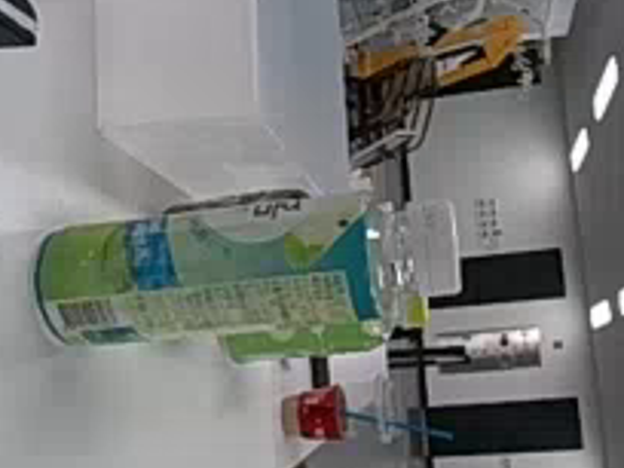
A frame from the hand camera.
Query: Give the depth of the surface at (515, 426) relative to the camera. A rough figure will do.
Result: 275 in
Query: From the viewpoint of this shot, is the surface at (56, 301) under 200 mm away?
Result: no
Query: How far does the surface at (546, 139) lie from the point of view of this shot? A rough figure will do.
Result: 295 in
